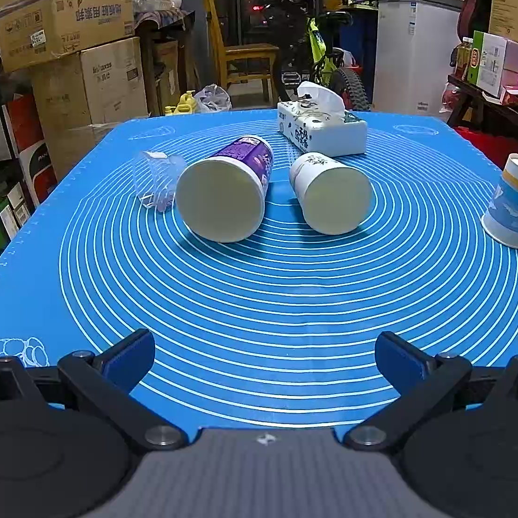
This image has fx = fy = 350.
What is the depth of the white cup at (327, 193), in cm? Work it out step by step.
Real size: about 6.4 cm
Edge pixels: (312, 228), (341, 163)
Size in the image = sqrt((341 - 312)^2 + (228 - 163)^2) = 71 px
Distance = focal length * real size / size in the image = 350 * 6.4 / 71 = 31.5 cm
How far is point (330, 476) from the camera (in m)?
0.05
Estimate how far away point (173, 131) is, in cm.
58.6
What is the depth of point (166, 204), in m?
0.37
